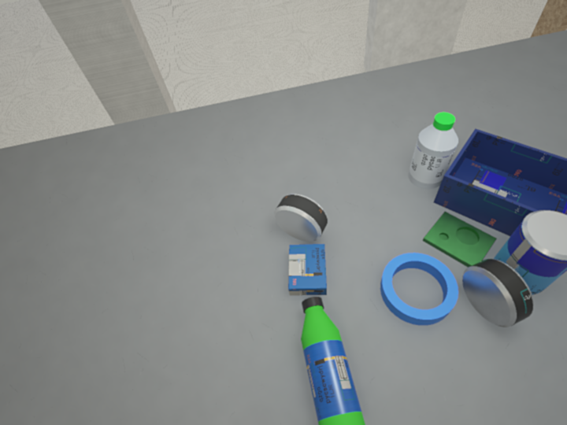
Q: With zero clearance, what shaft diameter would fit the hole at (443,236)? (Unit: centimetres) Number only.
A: 1.4
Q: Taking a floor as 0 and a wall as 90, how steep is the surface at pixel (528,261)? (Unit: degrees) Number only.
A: 90
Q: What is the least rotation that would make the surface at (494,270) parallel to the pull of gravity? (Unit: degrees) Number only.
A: 67
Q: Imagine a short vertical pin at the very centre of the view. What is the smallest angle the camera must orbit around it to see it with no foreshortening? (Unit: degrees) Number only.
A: 53
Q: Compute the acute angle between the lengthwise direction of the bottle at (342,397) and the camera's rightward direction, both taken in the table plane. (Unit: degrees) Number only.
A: 80
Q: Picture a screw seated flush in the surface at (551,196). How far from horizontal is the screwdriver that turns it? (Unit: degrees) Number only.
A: 90
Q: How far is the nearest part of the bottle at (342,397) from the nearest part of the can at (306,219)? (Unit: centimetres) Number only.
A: 10.1
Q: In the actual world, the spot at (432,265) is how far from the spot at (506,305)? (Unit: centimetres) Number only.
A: 10.9
